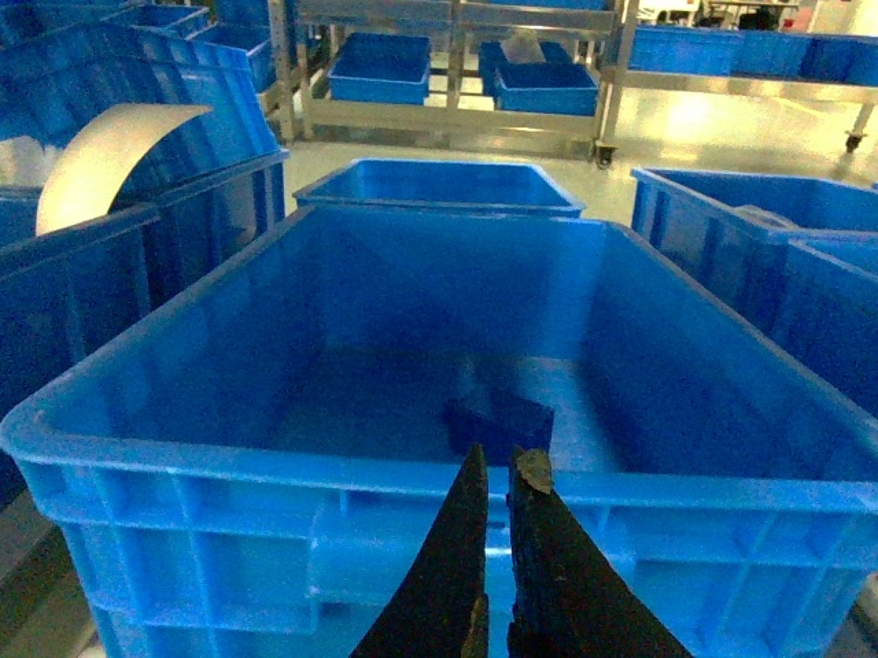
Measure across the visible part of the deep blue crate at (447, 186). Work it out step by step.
True size: about 31.8 cm
Edge pixels: (316, 181), (566, 191)
Size in the image = sqrt((566 - 316)^2 + (191 - 181)^2) = 250 px
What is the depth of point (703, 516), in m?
0.181
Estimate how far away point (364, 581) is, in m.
0.176
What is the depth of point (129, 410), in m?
0.233
